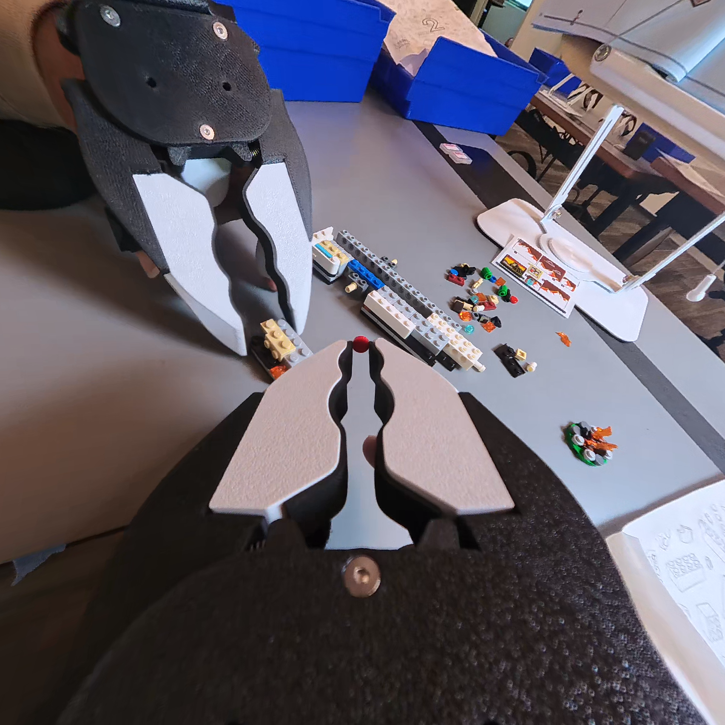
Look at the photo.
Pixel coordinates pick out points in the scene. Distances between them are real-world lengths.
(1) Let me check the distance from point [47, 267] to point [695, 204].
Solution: 1806 millimeters
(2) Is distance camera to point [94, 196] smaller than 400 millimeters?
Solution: yep
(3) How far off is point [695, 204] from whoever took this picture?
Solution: 1140 millimeters
